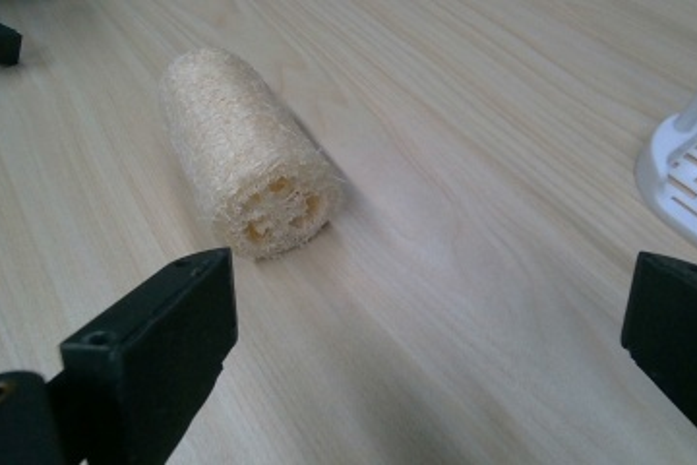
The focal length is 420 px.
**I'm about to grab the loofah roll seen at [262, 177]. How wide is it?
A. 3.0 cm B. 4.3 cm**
B

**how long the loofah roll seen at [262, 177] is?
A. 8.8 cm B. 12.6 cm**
A

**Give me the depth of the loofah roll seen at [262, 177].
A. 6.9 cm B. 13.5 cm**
B

